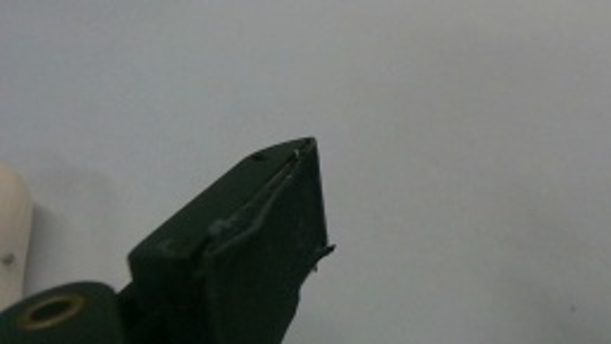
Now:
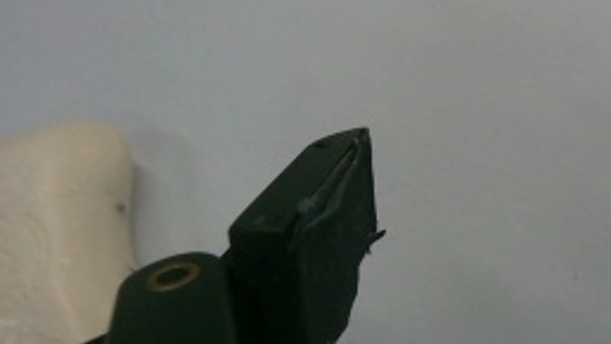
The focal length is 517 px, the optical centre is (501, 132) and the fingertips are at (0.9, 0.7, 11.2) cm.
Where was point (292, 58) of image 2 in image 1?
[235, 79]
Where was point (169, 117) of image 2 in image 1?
[85, 151]
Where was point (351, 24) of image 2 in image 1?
[304, 40]
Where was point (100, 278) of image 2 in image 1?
out of view
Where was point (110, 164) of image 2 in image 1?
[1, 207]
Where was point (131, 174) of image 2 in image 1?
[30, 217]
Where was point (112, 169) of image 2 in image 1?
[5, 212]
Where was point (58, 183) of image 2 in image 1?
out of view
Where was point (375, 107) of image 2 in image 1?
[331, 127]
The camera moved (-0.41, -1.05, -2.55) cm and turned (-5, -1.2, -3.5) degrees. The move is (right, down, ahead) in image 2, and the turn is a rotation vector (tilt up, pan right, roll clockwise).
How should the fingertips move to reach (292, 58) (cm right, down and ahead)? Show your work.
Match in image 1: (235, 79)
Lens distortion: small
With the camera's turn undone = (235, 79) rotated by (5, 1.2, 3.5) degrees = (250, 18)
Shift in x = 250 - 292 = -42 px
Pixels from centre = 250 - 501 = -251 px
Depth = (focal length · move right - pixels from centre · move ahead) / shift = (517 · (-0.41) - (-251) · (-2.55)) / (-42) = (-211.97 - 640.05) / (-42) = -852.02 / (-42) = 20.3 cm
Right of the camera = (x - centre x) · depth / focal length = (292 - 501) · 20.3 / 517 = -8.2 cm
Down from the camera = (y - centre y) · depth / focal length = (58 - 132) · 20.3 / 517 = -2.9 cm
From the fingertips = (right, down, depth) - fingertips = (-8.2, -2.9, 20.3) - (0.9, 0.7, 11.2) = (-9.1, -3.6, 9.1) cm
Between the fingers? no
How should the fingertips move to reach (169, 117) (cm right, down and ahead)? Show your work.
Match in image 1: (85, 151)
Lens distortion: small
With the camera's turn undone = (85, 151) rotated by (5, 1.2, 3.5) degrees = (102, 81)
Shift in x = 102 - 169 = -67 px
Pixels from centre = 102 - 501 = -399 px
Depth = (focal length · move right - pixels from centre · move ahead) / shift = (517 · (-0.41) - (-399) · (-2.55)) / (-67) = (-211.97 - 1017.45) / (-67) = -1229.42 / (-67) = 18.3 cm
Right of the camera = (x - centre x) · depth / focal length = (169 - 501) · 18.3 / 517 = -11.8 cm
Down from the camera = (y - centre y) · depth / focal length = (117 - 132) · 18.3 / 517 = -0.5 cm
From the fingertips = (right, down, depth) - fingertips = (-11.8, -0.5, 18.3) - (0.9, 0.7, 11.2) = (-12.7, -1.2, 7.1) cm
Between the fingers? no
